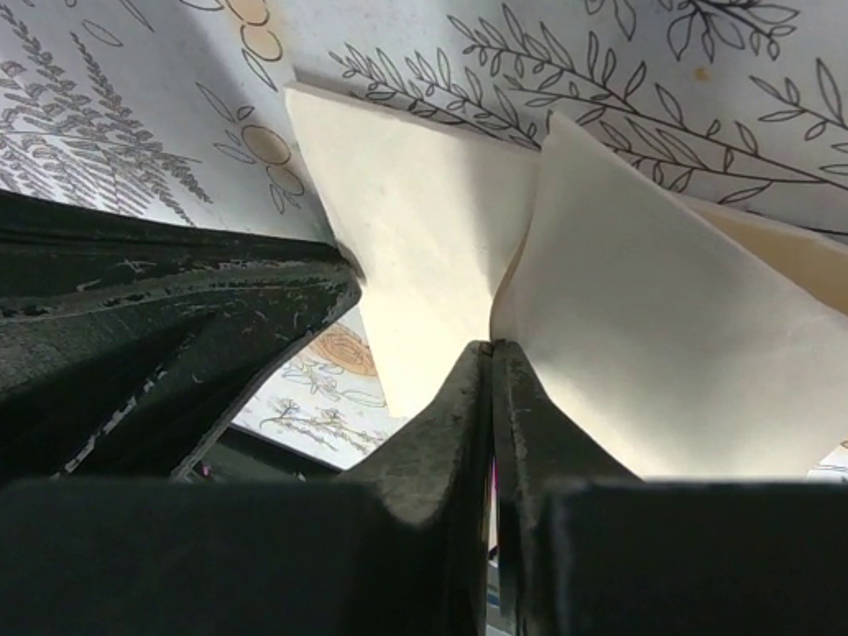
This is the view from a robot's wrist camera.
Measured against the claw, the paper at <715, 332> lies right.
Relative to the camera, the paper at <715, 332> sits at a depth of 0.106 meters.
